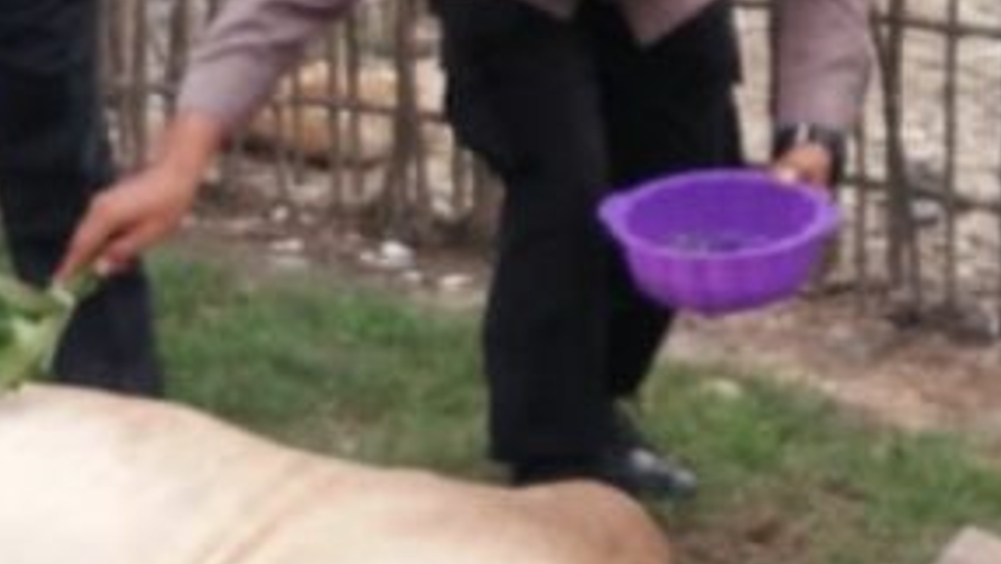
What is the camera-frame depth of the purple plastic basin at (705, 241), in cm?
462.9
